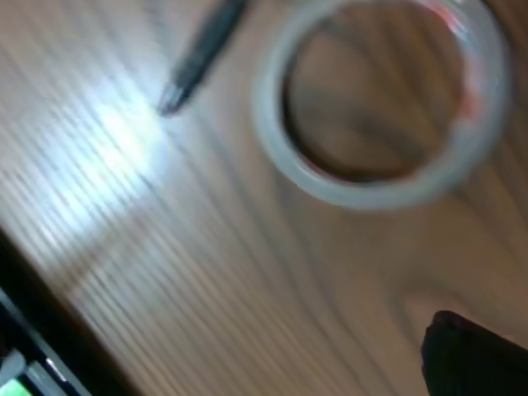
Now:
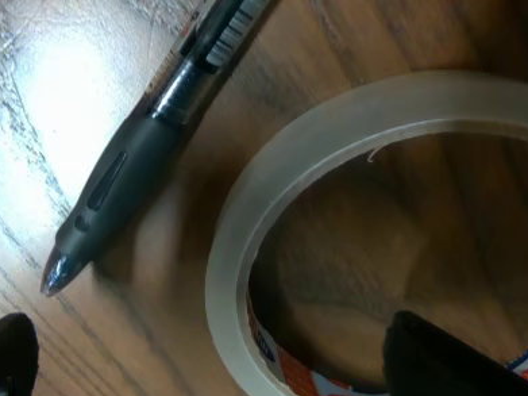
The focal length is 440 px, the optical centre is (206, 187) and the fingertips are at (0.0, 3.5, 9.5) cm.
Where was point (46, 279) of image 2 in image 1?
[161, 104]
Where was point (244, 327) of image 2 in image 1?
[273, 112]
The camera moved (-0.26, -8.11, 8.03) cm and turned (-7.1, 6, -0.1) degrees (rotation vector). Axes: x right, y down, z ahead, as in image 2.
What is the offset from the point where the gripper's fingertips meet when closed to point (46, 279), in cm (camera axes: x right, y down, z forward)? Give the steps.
Match in image 1: (161, 104)
Lens distortion: small
Corrected for the turn = (161, 104) rotated by (7.1, -6, 0.1) degrees = (112, 44)
Disparity in y = 44 - 279 = -235 px
Pixels from centre = 44 - 187 = -143 px
Depth = (focal length * move down - pixels from centre * move ahead) / disparity = (440 * (-8.11) - (-143) * 8.03) / (-235) = (-3568.4 - (-1148.29)) / (-235) = -2420.11 / (-235) = 10.3 cm
Right of the camera = (x - centre x) * depth / focal length = (46 - 206) * 10.3 / 440 = -3.7 cm
Down from the camera = (y - centre y) * depth / focal length = (279 - 187) * 10.3 / 440 = 2.2 cm
Offset = (right, down, depth) - fingertips = (-3.7, 2.2, 10.3) - (0.0, 3.5, 9.5) = (-3.7, -1.3, 0.8) cm
Would closing now pinch that exact spot? maybe
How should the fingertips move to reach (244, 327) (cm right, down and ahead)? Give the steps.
Match in image 1: (273, 112)
Lens distortion: small
Corrected for the turn = (273, 112) rotated by (7.1, -6, 0.1) degrees = (228, 56)
Disparity in y = 56 - 327 = -271 px
Pixels from centre = 56 - 187 = -131 px
Depth = (focal length * move down - pixels from centre * move ahead) / disparity = (440 * (-8.11) - (-131) * 8.03) / (-271) = (-3568.4 - (-1051.93)) / (-271) = -2516.47 / (-271) = 9.3 cm
Right of the camera = (x - centre x) * depth / focal length = (244 - 206) * 9.3 / 440 = 0.8 cm
Down from the camera = (y - centre y) * depth / focal length = (327 - 187) * 9.3 / 440 = 3.0 cm
Offset = (right, down, depth) - fingertips = (0.8, 3.0, 9.3) - (0.0, 3.5, 9.5) = (0.8, -0.5, -0.2) cm
Would closing now pinch that exact spot? yes
